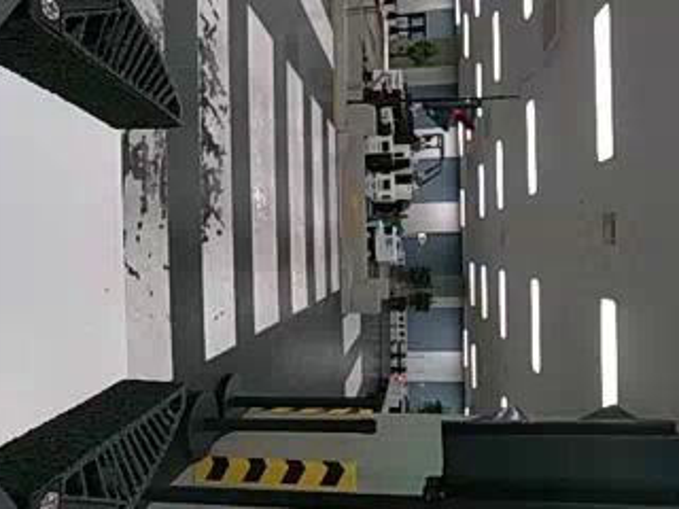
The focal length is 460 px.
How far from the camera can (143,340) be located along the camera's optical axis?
1882 millimetres

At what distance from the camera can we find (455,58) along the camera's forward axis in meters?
13.624

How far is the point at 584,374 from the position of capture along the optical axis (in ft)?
14.233

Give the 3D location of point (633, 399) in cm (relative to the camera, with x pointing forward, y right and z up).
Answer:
(332.5, 218.0, -108.0)

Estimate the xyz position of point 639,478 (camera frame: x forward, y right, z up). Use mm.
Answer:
(1303, 874, -653)

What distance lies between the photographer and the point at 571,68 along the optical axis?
4562 mm

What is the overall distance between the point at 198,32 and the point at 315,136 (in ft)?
9.006

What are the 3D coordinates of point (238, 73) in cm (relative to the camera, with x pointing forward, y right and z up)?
(294.2, -64.0, 115.6)

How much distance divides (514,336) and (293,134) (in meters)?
5.173

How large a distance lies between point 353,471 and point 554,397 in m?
4.019

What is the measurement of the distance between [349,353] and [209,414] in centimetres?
498.7

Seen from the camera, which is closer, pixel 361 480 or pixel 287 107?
pixel 361 480

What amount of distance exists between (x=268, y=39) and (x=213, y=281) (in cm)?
206.7

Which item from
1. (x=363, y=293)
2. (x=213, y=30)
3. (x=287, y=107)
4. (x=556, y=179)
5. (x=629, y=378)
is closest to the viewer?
(x=213, y=30)

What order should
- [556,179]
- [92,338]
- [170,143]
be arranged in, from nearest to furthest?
[92,338] → [170,143] → [556,179]

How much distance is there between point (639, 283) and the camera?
323.6 cm

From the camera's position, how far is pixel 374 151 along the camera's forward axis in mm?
9167

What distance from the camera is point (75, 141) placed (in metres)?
0.487

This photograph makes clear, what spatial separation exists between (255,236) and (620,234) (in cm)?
281.1

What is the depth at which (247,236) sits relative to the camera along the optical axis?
3049 millimetres

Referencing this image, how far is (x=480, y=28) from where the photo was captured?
10016mm

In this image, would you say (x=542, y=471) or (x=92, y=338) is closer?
(x=92, y=338)

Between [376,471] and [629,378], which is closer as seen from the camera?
[376,471]
